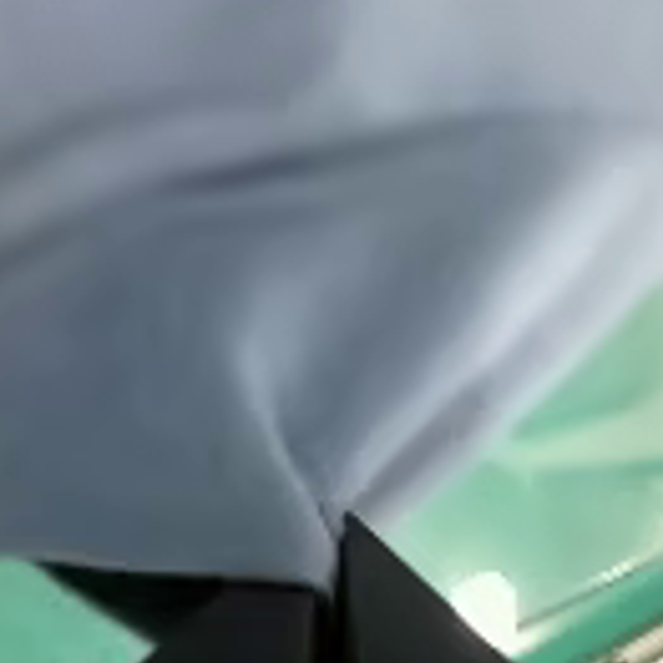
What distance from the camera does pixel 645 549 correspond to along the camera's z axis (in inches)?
16.88

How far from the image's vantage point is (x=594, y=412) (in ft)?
1.28

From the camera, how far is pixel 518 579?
0.40 metres

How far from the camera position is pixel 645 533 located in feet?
1.40

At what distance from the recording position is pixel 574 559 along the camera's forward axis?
408mm

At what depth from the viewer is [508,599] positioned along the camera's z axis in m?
0.40

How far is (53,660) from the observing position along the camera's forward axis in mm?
305
